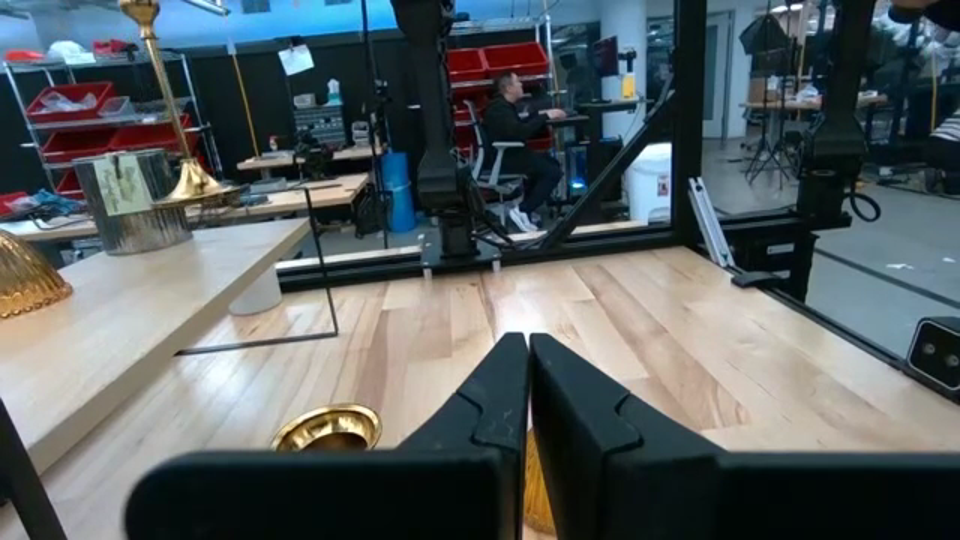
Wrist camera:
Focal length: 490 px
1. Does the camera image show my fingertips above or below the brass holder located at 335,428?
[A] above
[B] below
A
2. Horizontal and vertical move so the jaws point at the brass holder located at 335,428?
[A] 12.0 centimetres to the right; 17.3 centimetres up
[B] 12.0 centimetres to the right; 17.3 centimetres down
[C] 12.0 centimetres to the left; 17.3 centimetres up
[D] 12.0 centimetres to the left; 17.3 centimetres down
D
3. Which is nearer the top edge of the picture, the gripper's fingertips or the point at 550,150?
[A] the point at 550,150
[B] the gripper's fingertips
A
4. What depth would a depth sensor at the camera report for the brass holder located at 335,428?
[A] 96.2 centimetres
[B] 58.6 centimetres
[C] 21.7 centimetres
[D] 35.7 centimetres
D
